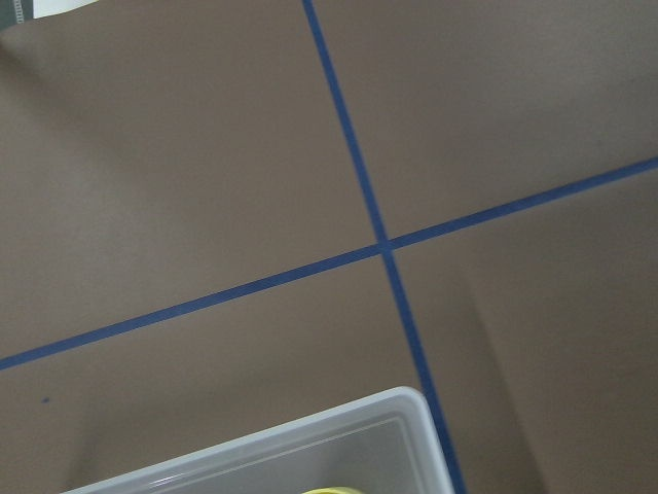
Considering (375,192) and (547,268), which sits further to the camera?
(375,192)

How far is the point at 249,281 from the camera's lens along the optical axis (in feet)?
1.38

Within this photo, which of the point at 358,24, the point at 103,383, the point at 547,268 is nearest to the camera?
the point at 547,268

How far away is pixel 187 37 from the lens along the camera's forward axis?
52.7 cm

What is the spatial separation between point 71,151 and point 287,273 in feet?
0.91

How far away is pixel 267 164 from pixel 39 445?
0.32 metres

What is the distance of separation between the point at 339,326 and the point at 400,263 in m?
0.07

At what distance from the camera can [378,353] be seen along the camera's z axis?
38.3 centimetres

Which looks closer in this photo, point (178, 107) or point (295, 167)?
point (295, 167)

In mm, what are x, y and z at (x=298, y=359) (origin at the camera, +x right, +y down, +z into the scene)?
(-25, 90, 392)

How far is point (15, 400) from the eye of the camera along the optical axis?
42.0cm

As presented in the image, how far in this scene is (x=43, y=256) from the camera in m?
0.46

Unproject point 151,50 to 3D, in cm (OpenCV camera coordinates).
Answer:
(-19.7, -22.0, 52.8)

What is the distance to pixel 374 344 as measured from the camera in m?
0.39

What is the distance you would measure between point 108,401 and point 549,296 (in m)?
0.37

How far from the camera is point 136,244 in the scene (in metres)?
0.45

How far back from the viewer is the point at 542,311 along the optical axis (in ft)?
1.23

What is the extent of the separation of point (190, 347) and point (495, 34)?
1.337ft

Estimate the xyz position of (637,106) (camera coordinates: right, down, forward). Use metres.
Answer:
(0.269, -0.125, 0.416)

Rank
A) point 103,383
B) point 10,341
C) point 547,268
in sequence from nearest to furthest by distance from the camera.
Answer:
point 547,268
point 103,383
point 10,341

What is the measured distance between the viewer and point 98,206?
1.550 feet

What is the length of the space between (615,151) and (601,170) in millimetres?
21
